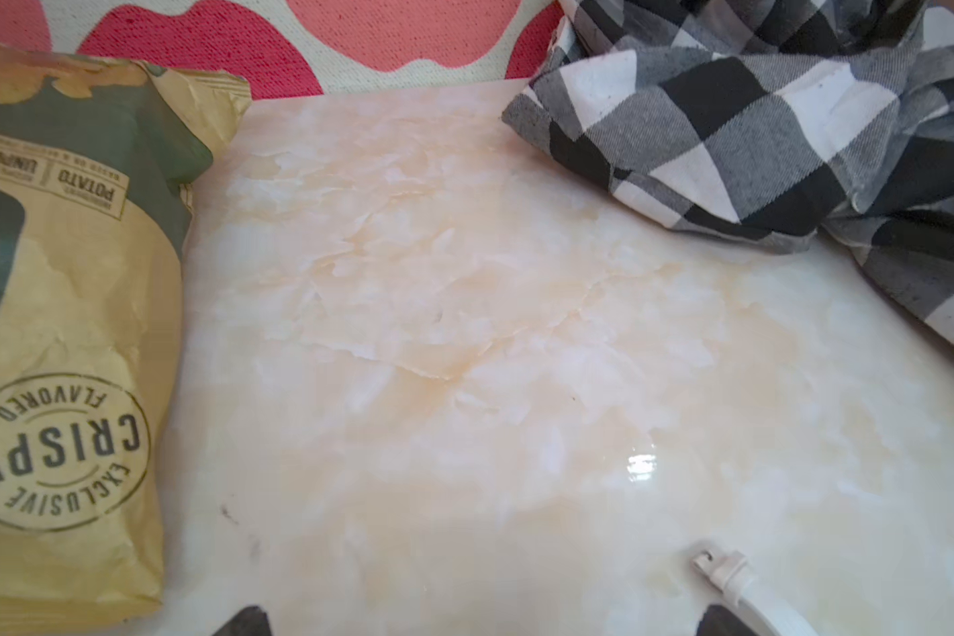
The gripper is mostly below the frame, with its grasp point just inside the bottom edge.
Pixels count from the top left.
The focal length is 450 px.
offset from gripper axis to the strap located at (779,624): 9.1 centimeters right and 4.2 centimeters down
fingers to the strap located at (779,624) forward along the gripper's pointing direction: 3.1 centimeters
